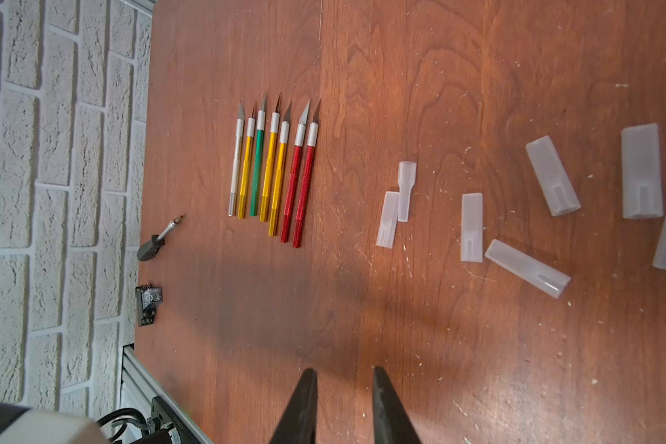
Question: What is the forward (approach-axis) distance from the jaw tips to the translucent protective cap seen at (529, 268)? A rough figure will do.
Answer: Approx. 6 centimetres.

Question: how far left-right is the translucent protective cap seen at (529, 268) relative to the hand
A rough figure will do.
Answer: 10 centimetres to the right.

